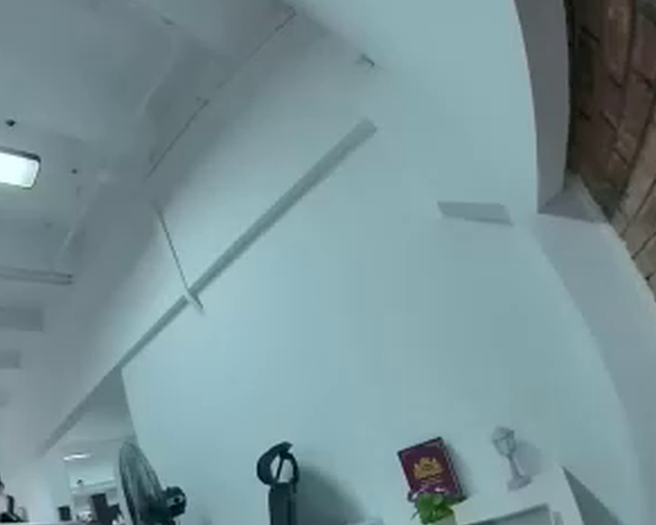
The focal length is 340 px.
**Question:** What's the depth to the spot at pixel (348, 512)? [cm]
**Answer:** 113.4 cm.

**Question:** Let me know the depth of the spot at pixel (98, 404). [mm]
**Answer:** It's roughly 2303 mm from the lens.

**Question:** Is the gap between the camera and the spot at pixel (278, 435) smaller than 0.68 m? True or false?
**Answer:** False

